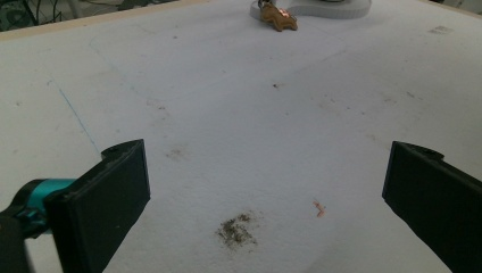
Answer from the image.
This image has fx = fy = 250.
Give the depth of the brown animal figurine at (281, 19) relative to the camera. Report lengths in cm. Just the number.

35.2

